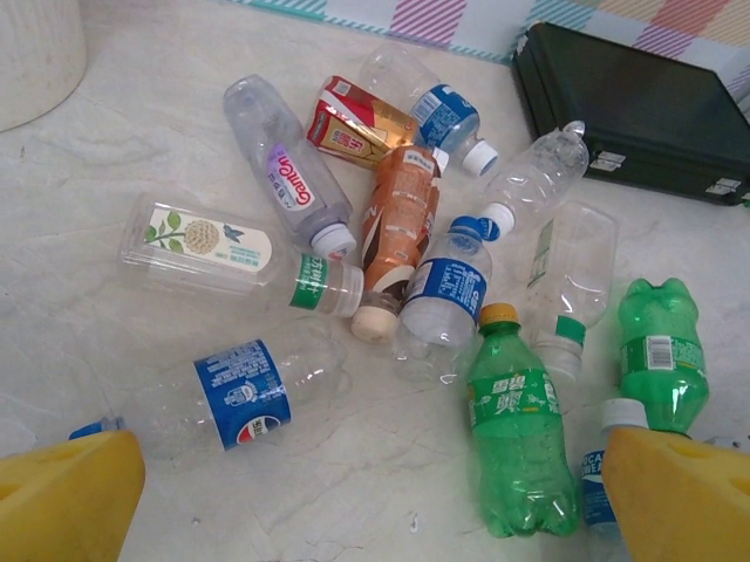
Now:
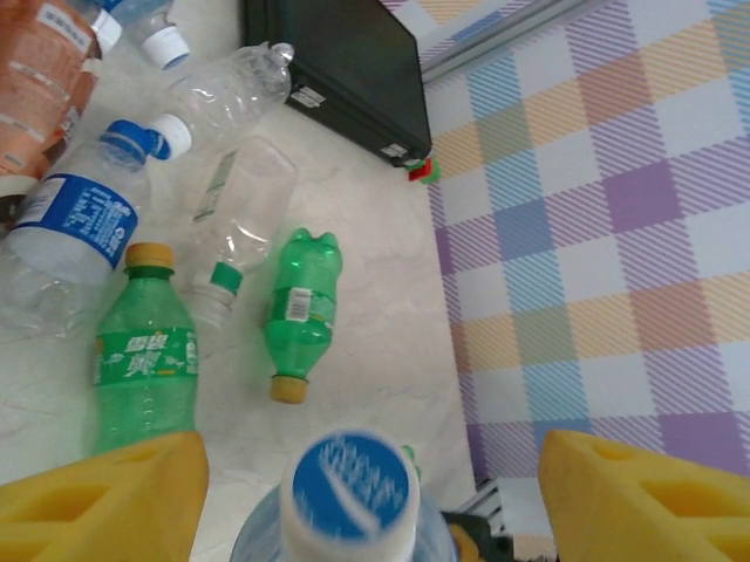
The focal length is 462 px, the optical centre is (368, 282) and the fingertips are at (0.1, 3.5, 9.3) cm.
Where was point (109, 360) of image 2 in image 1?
[480, 401]
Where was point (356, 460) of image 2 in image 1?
out of view
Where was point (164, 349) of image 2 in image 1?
[525, 388]
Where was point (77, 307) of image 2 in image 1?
[456, 354]
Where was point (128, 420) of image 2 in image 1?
[505, 455]
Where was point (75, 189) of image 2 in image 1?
[440, 266]
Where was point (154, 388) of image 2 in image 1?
[522, 424]
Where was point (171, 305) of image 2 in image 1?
[524, 353]
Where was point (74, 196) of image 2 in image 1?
[441, 271]
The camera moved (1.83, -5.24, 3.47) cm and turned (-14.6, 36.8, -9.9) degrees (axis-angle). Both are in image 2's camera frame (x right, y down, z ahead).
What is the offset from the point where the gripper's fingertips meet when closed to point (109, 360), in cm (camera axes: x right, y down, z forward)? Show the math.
In image 1: (480, 401)
Lens distortion: small
With the camera's turn undone = (480, 401) rotated by (14.6, -36.8, 9.9) degrees = (158, 272)
Parallax in y = 272 - 360 = -88 px
Pixels from centre = 272 - 282 = -10 px
Depth = (focal length × move down - pixels from centre × move ahead) / parallax = (462 × (-5.24) - (-10) × 3.47) / (-88) = (-2420.88 - (-34.7)) / (-88) = -2386.18 / (-88) = 27.1 cm
Right of the camera ≈ -15.3 cm
Down from the camera ≈ 4.6 cm
From the fingertips = (right, down, depth) - fingertips = (-15.3, 4.6, 27.1) - (0.1, 3.5, 9.3) = (-15.4, 1.1, 17.8) cm
If I closed now, would that point be between the fingertips? no
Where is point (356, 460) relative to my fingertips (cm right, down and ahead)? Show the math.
In image 1: out of view, so can't triangulate
Estimated depth ≈ 10.1 cm
Right of the camera = (x - centre x) × depth / focal length = (356 - 368) × 10.1 / 462 = -0.3 cm
Down from the camera = (y - centre y) × depth / focal length = (460 - 282) × 10.1 / 462 = 3.9 cm
From the fingertips = (right, down, depth) - fingertips = (-0.3, 3.9, 10.1) - (0.1, 3.5, 9.3) = (-0.4, 0.4, 0.8) cm
If I closed now, would that point be between the fingertips? maybe
